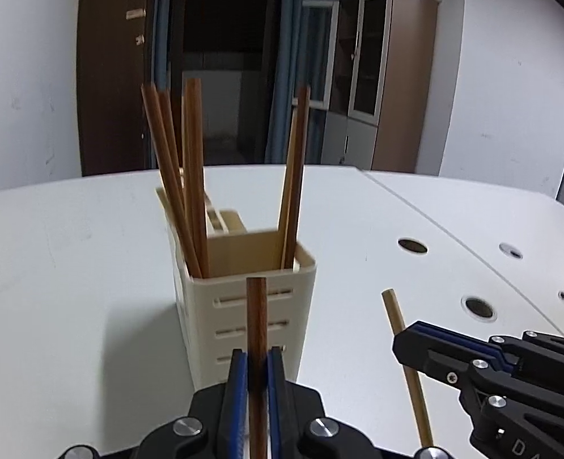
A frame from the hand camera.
<question>From where this photo was taken, how far away is the spot at pixel (501, 37), in m? Round it. Number only.</question>
<answer>1.9</answer>
<question>In this picture, how far from the camera is the dark brown chopstick at pixel (258, 407), in m? Round it. Number only.</question>
<answer>0.1</answer>
<question>How distant is the spot at pixel (501, 37) from the dark brown chopstick at pixel (258, 407), in m? Round it. Number only.</question>
<answer>2.8</answer>
<question>From the camera's viewpoint, is the spot at pixel (169, 57) closer in than the white table at pixel (11, 305)? Answer yes or no.</question>
<answer>No</answer>
<question>Is the spot at pixel (110, 79) further back in the scene than the spot at pixel (70, 327)? Answer yes or no.</question>
<answer>Yes</answer>
<question>Checking: how far is the spot at pixel (298, 3) from my camera right now, in m? Round it. Number only.</question>
<answer>2.8</answer>
